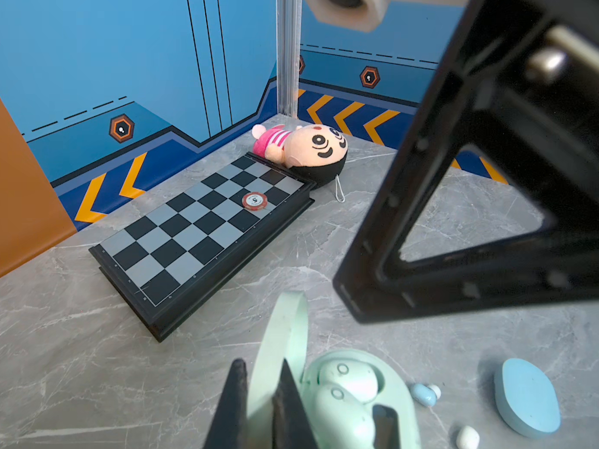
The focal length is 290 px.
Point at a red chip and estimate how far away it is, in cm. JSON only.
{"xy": [254, 201], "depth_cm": 45.2}
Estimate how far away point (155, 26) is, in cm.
48.8
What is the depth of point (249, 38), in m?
0.653
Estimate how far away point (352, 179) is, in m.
0.549
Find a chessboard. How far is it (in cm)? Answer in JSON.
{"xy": [167, 262], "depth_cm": 37.3}
